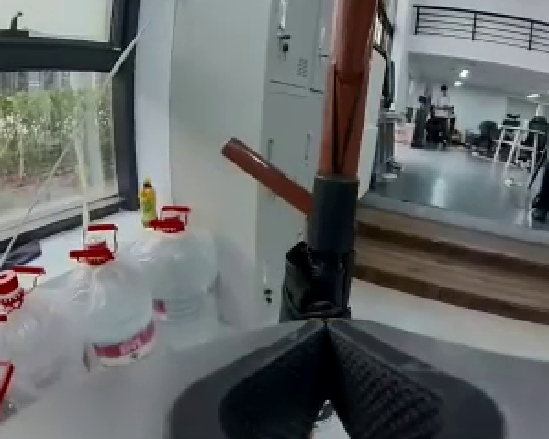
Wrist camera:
Q1. How far into the scene is the spot at pixel column 90, row 230, counting from the camera?
A1. about 79.3 cm

Q2. From where this photo was taken, how far away is the spot at pixel column 191, row 287?
A2. about 97.4 cm

Q3. What's the z-distance of the spot at pixel column 406, row 188 from the camera?
A3. about 219.1 cm

